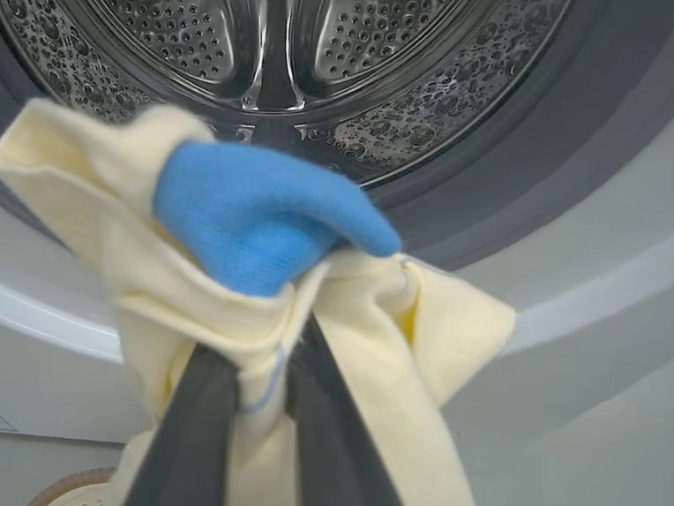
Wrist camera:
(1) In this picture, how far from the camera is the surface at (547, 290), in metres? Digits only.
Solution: 0.283
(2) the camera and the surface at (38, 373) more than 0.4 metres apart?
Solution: no
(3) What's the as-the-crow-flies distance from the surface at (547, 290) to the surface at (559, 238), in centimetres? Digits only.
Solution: 4.3
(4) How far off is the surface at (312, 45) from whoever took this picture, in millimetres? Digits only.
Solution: 488
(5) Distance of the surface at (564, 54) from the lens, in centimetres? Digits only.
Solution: 19.9
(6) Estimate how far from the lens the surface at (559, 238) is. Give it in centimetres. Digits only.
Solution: 25.1
